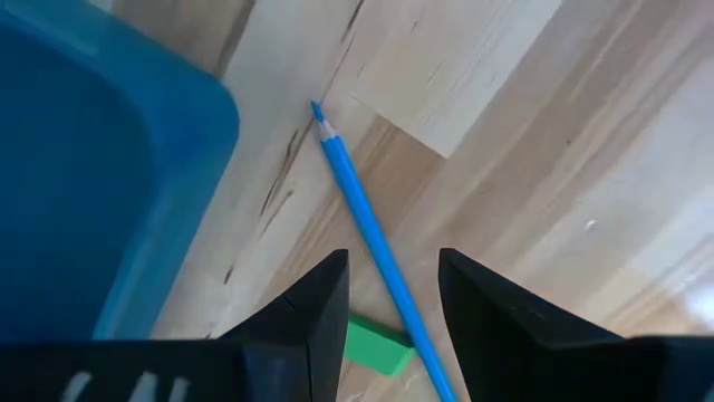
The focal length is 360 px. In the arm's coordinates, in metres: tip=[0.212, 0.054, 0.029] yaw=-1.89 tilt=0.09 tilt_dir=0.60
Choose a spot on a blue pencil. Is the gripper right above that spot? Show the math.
Blue pencil: pixel (368, 228)
Going straight down, the gripper lands at: (397, 215)
Gap right in the picture ≈ -0.012 m
Gap up in the picture ≈ -0.005 m
Picture right, in the arm's axes = (cos(yaw), sin(yaw)) = (cos(-1.89), sin(-1.89)) = (-0.314, -0.949)
Picture up, in the arm's axes = (-sin(yaw), cos(yaw)) = (0.949, -0.314)
Move = gap right × picture right + gap up × picture up = -0.012 × (-0.314, -0.949) + (-0.005) × (0.949, -0.314) = (-0.001, 0.013) m
Target = tip + move = (0.212, 0.054) + (-0.001, 0.013) = (0.211, 0.067) m
Distance to move = √((-0.001)² + 0.013²) = 0.013 m
Lined up (within 0.02 m)? 0.013 < 0.02, so yes
